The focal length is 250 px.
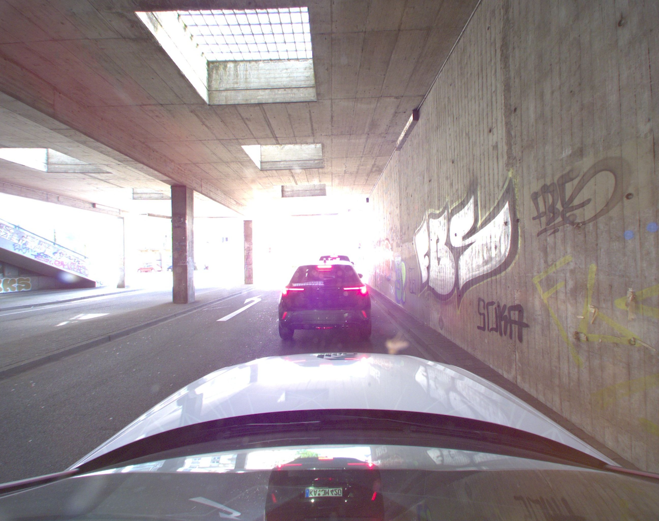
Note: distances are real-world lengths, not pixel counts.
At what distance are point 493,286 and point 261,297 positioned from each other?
29.8ft

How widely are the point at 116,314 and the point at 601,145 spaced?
10.4m

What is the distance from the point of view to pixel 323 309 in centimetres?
448

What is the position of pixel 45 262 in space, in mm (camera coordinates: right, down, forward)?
(-15081, 168, 12863)

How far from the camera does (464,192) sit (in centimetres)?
379

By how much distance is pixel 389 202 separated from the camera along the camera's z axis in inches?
345

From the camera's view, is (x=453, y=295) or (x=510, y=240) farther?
(x=453, y=295)

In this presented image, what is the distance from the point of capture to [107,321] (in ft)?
20.1

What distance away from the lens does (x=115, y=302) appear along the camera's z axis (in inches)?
390

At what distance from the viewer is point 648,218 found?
160cm

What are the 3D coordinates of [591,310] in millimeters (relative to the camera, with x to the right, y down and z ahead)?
(2052, 402, 1967)

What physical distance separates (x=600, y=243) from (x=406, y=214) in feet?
16.1

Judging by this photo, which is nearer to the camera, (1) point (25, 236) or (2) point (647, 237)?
(2) point (647, 237)

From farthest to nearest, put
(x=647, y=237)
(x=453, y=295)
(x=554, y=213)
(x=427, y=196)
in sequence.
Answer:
(x=427, y=196) → (x=453, y=295) → (x=554, y=213) → (x=647, y=237)

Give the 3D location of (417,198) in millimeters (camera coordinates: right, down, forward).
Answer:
(1999, -1434, 5884)

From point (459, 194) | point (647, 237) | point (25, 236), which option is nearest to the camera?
point (647, 237)

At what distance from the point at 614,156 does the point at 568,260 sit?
0.82 m

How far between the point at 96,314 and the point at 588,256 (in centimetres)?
1090

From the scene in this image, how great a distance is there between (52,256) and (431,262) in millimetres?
18890

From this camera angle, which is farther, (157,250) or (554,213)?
(157,250)

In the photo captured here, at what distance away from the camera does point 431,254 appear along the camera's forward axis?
511 cm

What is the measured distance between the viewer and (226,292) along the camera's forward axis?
11.4 meters

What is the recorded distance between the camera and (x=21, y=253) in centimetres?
1186
